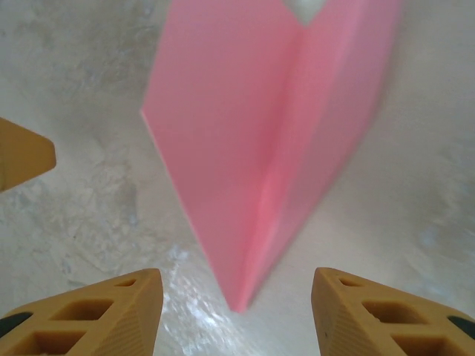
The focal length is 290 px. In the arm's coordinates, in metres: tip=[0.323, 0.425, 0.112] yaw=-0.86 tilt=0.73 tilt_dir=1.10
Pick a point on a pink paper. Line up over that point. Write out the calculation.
Pink paper: at (261, 100)
Going straight down, the gripper lands at: (288, 258)
Offset right in the picture ≈ -0.008 m
Offset up in the picture ≈ 0.095 m
Picture right, in the arm's axes = (cos(yaw), sin(yaw)) = (cos(-0.86), sin(-0.86)) = (0.652, -0.758)
Picture up, in the arm's axes = (-sin(yaw), cos(yaw)) = (0.758, 0.652)
Move = offset right × picture right + offset up × picture up = -0.008 × (0.652, -0.758) + 0.095 × (0.758, 0.652) = (0.067, 0.068) m
Goal = tip + move = (0.323, 0.425) + (0.067, 0.068) = (0.390, 0.493) m
Distance to move = √(0.067² + 0.068²) = 0.095 m
Lined up already (within 0.02 m)? 0.095 ≥ 0.02, so no
